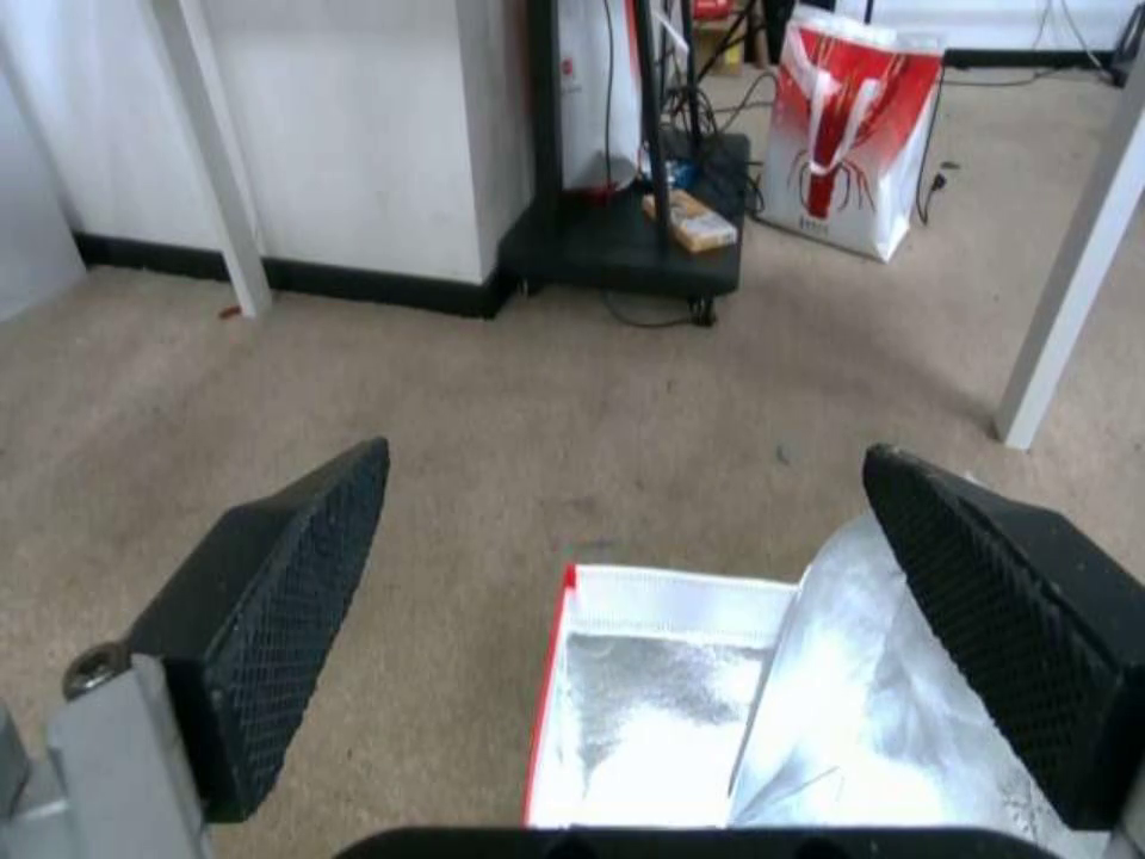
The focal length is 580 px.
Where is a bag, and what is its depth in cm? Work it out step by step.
Pixel: (853, 109)
Edge pixels: (772, 119), (923, 149)
Apparent span = √((923 - 772)² + (149 - 119)²) = 154 px
True span ≈ 28.6 cm
Distance = focal length × true span / apparent span = 580 × 28.6 / 154 = 107.7 cm
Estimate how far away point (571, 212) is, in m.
1.116
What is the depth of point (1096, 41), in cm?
221.5
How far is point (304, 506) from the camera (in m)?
0.089
